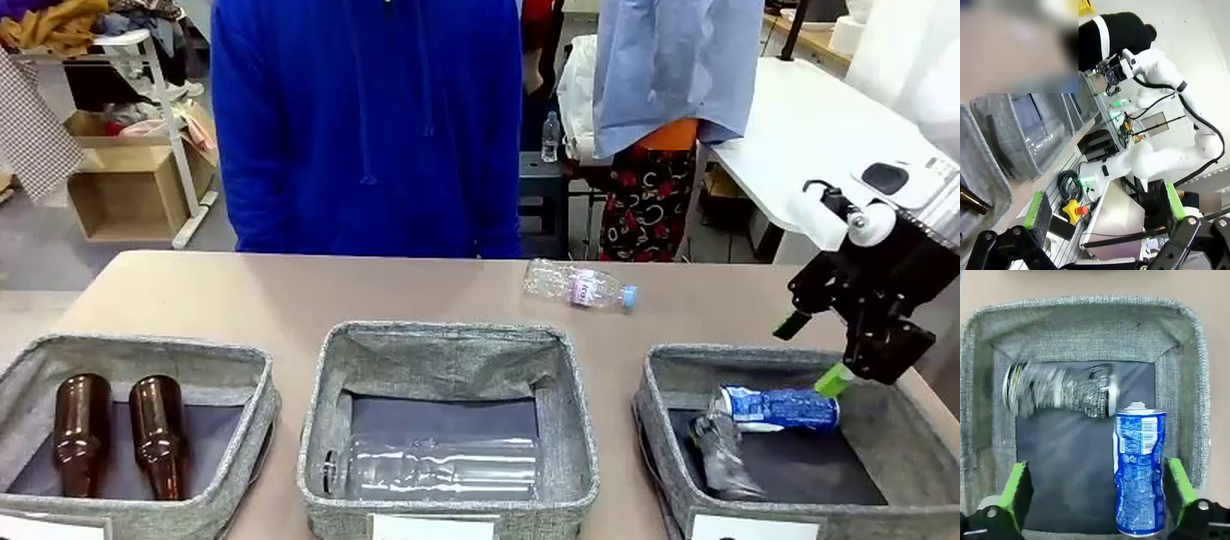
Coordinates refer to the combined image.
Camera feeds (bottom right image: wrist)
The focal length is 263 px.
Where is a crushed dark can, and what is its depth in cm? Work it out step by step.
Pixel: (1059, 390)
Endpoints: (1002, 388), (1118, 389)
Span in the image = √((1118 − 1002)² + (389 − 388)²) = 116 px
Real span ≈ 13.1 cm
Depth = focal length × real span ÷ span in the image = 263 × 13.1 ÷ 116 = 29.7 cm
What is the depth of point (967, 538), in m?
0.082
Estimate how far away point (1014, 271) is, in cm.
31.2
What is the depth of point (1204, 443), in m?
0.209
